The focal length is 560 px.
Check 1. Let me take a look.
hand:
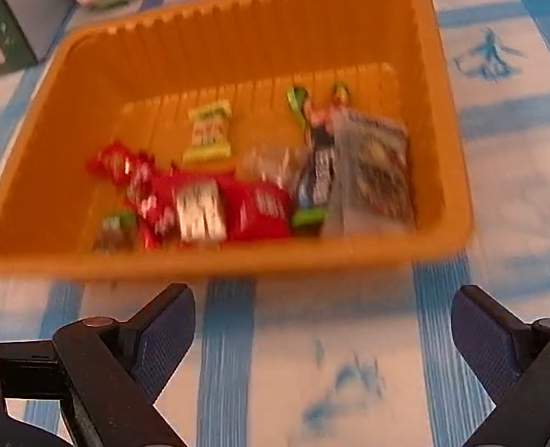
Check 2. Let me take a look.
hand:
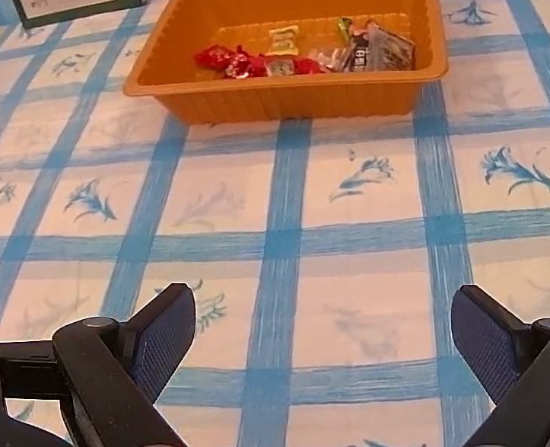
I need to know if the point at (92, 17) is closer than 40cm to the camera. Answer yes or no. No
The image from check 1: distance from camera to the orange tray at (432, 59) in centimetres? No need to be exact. 29cm.
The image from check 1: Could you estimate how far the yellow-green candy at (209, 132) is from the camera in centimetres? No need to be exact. Depth: 38cm.
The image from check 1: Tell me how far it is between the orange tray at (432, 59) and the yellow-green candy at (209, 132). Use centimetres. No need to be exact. Best guess: 16cm.
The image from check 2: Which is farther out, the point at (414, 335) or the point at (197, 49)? The point at (197, 49), it's more distant.
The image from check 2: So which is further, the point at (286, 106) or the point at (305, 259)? The point at (286, 106) is the farther one.
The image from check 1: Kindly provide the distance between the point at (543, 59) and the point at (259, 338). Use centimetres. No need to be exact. Close to 27cm.
